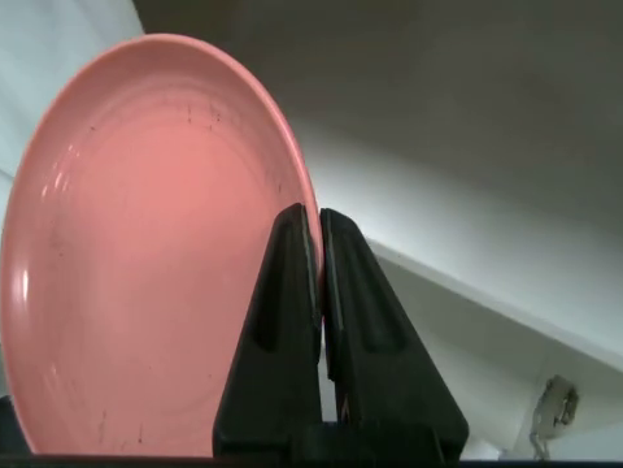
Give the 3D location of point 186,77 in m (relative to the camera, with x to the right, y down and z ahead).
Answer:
(-0.048, -0.060, 0.159)

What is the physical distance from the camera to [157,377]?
0.173m

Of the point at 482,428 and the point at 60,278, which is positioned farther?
the point at 482,428

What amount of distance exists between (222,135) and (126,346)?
0.103 m

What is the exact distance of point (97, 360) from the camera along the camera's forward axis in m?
0.189

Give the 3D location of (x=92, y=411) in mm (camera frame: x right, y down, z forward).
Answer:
(-97, 79, 181)

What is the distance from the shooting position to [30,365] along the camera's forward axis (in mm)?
193

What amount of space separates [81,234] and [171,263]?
0.060m

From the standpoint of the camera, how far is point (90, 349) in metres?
0.192

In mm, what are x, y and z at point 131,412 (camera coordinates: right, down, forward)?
(-76, 75, 174)

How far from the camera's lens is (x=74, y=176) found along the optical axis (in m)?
0.195

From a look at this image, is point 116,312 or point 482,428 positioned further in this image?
point 482,428

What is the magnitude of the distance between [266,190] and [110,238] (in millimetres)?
91

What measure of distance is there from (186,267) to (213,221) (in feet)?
0.078

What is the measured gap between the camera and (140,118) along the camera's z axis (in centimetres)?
17.5

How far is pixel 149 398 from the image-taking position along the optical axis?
0.171 metres

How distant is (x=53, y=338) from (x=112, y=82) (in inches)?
4.90

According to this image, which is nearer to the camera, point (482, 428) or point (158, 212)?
point (158, 212)

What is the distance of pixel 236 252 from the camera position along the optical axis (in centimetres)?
15.7

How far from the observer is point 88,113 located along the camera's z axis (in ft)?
0.598

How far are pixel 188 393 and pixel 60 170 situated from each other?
0.122 meters
